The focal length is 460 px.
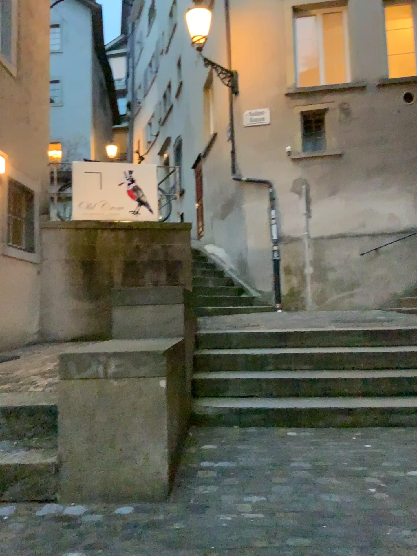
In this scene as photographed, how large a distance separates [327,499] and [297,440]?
2.77 ft

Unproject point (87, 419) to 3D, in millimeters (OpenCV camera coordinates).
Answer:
(-541, 660, 2072)

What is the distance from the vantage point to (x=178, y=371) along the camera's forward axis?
2727mm

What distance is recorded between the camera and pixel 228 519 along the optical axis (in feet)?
6.02

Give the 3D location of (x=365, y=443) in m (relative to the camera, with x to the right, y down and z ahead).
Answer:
(0.93, 1.02, 2.74)

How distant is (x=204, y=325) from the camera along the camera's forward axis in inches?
181

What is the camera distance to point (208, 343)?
427cm

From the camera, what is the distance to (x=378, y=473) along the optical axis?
2.26 metres

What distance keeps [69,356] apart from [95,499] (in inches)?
24.9

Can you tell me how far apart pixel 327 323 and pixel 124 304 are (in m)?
2.05

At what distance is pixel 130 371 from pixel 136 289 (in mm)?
1175

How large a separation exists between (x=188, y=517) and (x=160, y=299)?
1505 millimetres

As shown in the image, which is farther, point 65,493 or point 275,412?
point 275,412

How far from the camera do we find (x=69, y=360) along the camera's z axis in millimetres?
2125

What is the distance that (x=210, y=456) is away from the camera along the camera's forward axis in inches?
102

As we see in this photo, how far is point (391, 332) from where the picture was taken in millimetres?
4016

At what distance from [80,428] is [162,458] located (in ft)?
1.29

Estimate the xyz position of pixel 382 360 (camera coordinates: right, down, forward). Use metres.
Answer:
(1.39, 0.71, 3.69)

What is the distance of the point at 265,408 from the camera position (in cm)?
330
